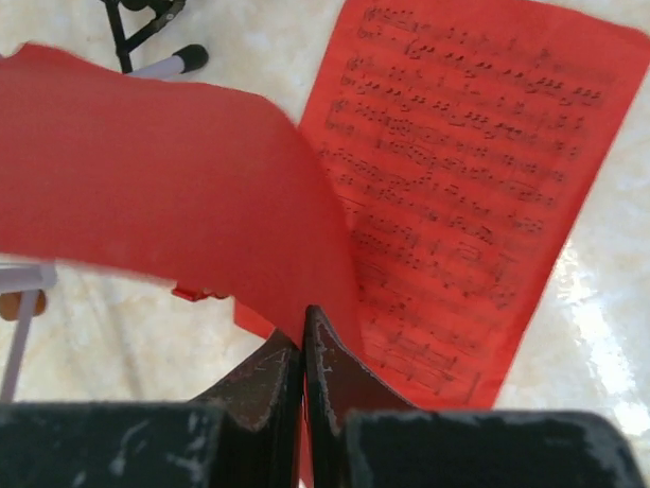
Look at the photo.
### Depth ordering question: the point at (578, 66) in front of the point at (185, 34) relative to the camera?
Yes.

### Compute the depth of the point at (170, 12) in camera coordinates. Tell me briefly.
Close to 36.7 centimeters.

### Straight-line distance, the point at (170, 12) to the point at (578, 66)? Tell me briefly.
Estimated: 30.7 centimeters.

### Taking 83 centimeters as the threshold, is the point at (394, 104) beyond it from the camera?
No.

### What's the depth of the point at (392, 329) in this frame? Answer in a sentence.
I'd say 33.8 centimeters.

